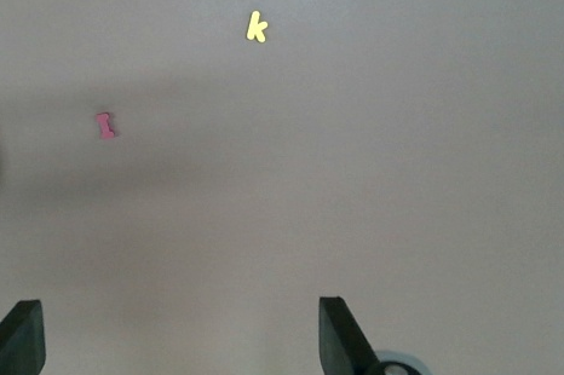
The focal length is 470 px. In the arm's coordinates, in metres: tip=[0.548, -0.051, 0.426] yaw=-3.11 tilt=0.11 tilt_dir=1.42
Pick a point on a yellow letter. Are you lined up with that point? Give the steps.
Yellow letter: pixel (258, 27)
Going straight down, the gripper lands at: (207, 107)
Error right in the picture ≈ 0.062 m
Error up in the picture ≈ 0.097 m
Picture right, in the arm's axes = (cos(yaw), sin(yaw)) = (cos(-3.11), sin(-3.11)) = (-1.000, -0.032)
Picture up, in the arm's axes = (-sin(yaw), cos(yaw)) = (0.032, -1.000)
Move = error right × picture right + error up × picture up = 0.062 × (-1.000, -0.032) + 0.097 × (0.032, -1.000) = (-0.059, -0.099) m
Target = tip + move = (0.548, -0.051) + (-0.059, -0.099) = (0.489, -0.150) m
Length of the move = √((-0.059)² + (-0.099)²) = 0.115 m
Lined up (within 0.02 m)? 0.115 ≥ 0.02, so no
